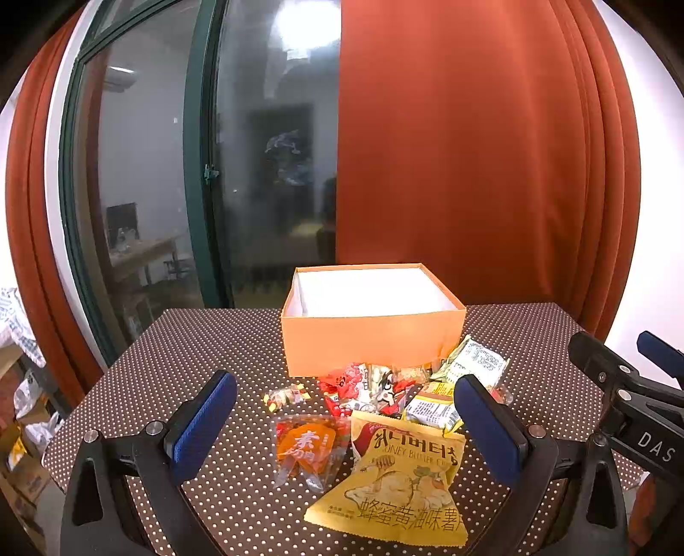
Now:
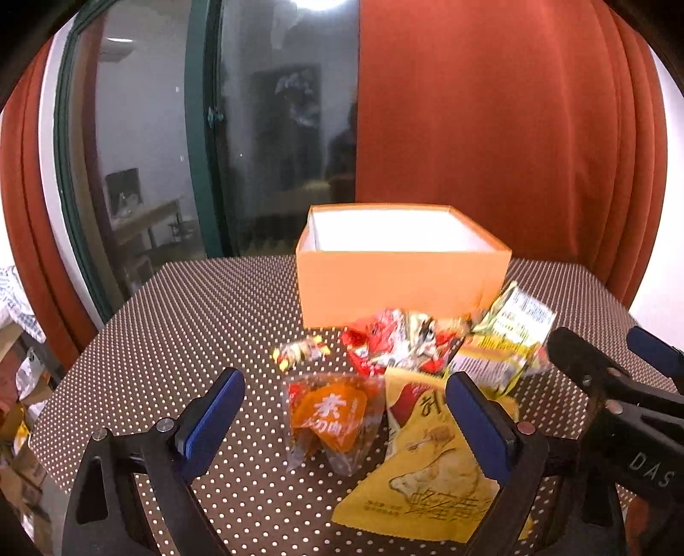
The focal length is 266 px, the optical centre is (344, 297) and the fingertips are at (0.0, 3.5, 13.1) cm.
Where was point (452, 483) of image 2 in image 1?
[392, 496]
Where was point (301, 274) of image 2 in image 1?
[285, 334]
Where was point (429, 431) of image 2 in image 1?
[376, 458]
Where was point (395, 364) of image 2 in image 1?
[359, 408]
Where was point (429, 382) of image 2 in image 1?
[383, 423]
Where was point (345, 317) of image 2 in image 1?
[323, 368]
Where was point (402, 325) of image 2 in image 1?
[365, 377]
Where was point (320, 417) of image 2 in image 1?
[299, 447]
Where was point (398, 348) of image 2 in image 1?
[362, 396]
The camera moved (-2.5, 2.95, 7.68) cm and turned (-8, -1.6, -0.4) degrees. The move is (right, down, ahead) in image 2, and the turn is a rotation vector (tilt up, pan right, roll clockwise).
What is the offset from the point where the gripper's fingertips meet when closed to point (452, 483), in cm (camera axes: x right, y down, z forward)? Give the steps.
Match in image 1: (392, 496)
Lens distortion: too large to triangulate
Depth by eye: about 13.6 cm
Right of the camera: about 7.4 cm
Down from the camera: about 12.6 cm
Offset = (right, down, depth) - fingertips = (7.4, 12.6, 13.6) - (0.0, 3.5, 13.1) = (7.4, 9.1, 0.5) cm
Would closing now pinch that exact spot? no
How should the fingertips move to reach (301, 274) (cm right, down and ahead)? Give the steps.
Match in image 1: (285, 334)
Lens distortion: too large to triangulate
Depth by eye: about 34.3 cm
Right of the camera = (x - centre x) * depth / focal length = (301 - 344) * 34.3 / 266 = -5.5 cm
Down from the camera = (y - centre y) * depth / focal length = (274 - 297) * 34.3 / 266 = -3.0 cm
Offset = (right, down, depth) - fingertips = (-5.5, -3.0, 34.3) - (0.0, 3.5, 13.1) = (-5.5, -6.5, 21.2) cm
Would closing now pinch that exact spot? no
